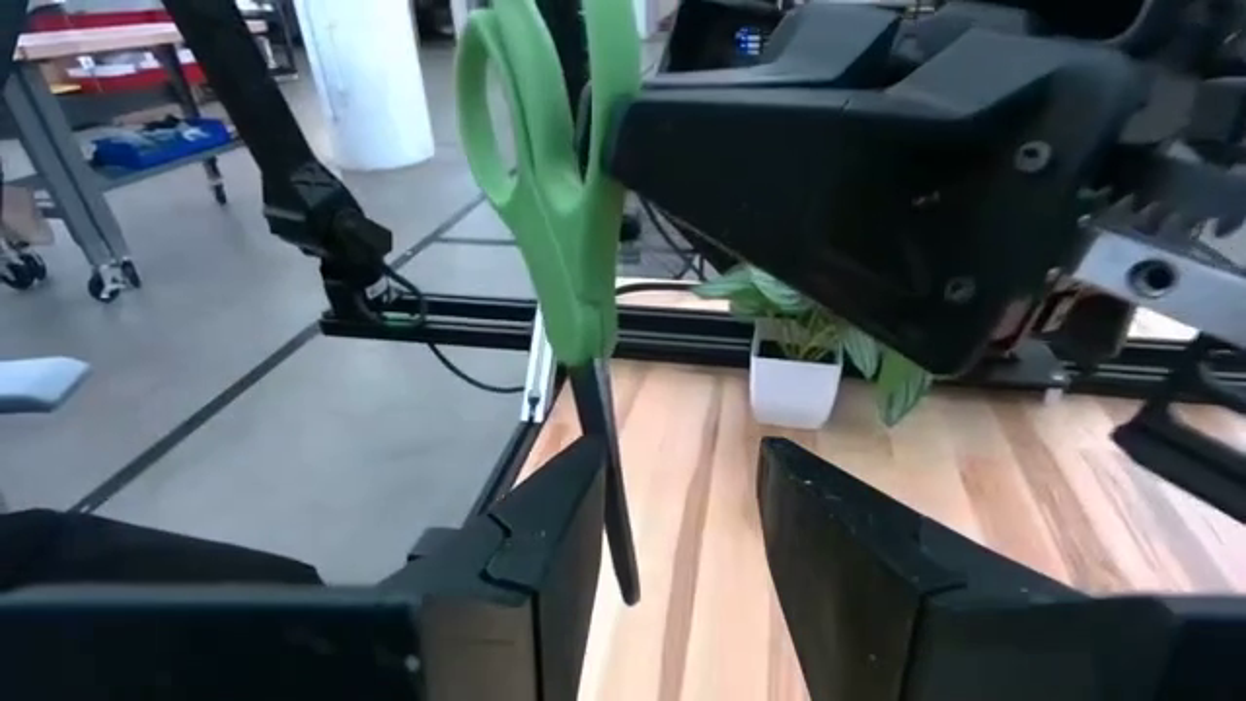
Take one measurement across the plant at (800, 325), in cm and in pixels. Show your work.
Physical size ≈ 17.0 cm
Edge pixels: (724, 274), (916, 404)
Apparent size = sqrt((916 - 724)^2 + (404 - 274)^2) = 232 px
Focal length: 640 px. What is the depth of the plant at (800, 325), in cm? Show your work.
Depth = focal length * physical size / apparent size = 640 * 17.0 / 232 = 46.9 cm
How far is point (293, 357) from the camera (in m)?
2.442
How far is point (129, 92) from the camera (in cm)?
352.4
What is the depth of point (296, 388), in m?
2.251
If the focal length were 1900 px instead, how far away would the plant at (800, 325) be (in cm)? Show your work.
Depth = focal length * physical size / apparent size = 1900 * 17.0 / 232 = 139.2 cm
